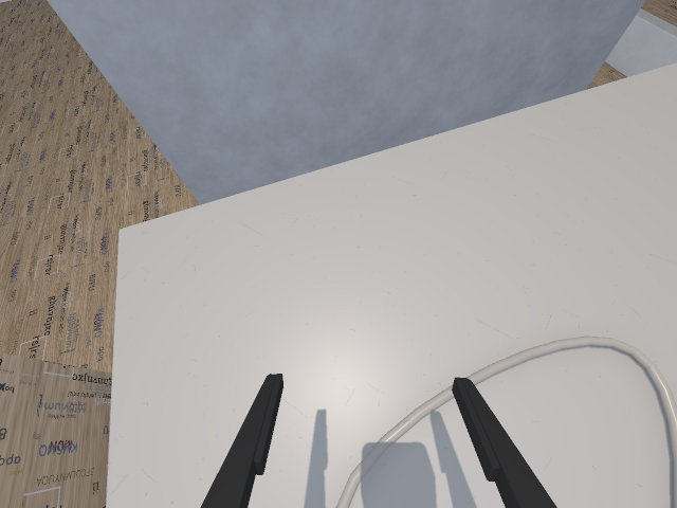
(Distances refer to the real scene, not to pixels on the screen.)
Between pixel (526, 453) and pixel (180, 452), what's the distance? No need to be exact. roughly 8 inches
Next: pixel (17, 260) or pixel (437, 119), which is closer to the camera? I'd say pixel (437, 119).
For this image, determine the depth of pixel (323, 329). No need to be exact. The depth is 9 inches.
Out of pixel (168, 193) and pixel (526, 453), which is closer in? Pixel (526, 453) is closest.
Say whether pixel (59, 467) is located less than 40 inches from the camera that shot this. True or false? true
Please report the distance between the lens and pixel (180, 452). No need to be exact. I'd say 7 inches.
